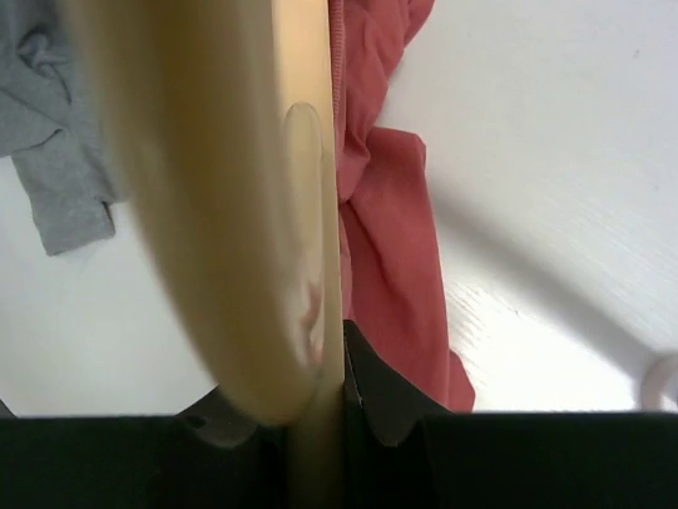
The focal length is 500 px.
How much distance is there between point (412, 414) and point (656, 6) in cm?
43.0

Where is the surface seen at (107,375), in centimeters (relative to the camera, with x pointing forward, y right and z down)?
(42.0, -20.2, 10.5)

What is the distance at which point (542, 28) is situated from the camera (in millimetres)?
390

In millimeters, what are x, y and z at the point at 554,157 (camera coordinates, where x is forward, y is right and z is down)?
(374, 162, -73)

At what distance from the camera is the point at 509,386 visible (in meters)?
0.356

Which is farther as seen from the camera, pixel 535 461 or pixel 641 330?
pixel 641 330

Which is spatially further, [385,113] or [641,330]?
[385,113]

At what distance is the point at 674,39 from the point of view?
1.212 feet

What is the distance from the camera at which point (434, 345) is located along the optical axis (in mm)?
334

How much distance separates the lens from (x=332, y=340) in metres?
0.098

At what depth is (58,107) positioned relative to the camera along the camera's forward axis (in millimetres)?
453

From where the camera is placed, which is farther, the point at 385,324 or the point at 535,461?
the point at 385,324

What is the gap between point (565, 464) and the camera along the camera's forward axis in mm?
32

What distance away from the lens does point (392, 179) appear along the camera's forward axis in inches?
14.21

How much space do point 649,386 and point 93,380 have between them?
16.99 inches

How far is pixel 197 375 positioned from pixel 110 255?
0.136 meters

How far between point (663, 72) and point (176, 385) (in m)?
0.450

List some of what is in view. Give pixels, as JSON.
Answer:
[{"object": "t-shirt", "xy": [392, 231]}, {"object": "hanger", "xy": [228, 177]}]
